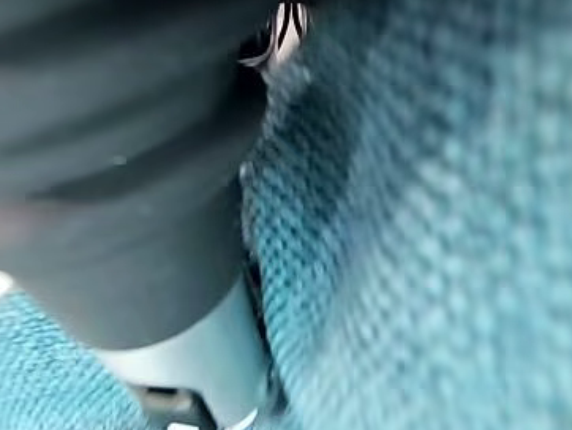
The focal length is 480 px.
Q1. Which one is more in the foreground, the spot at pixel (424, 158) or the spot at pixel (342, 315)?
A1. spot at pixel (424, 158)

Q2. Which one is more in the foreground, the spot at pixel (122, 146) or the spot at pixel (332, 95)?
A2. spot at pixel (122, 146)

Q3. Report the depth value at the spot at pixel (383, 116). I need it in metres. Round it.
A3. 0.08

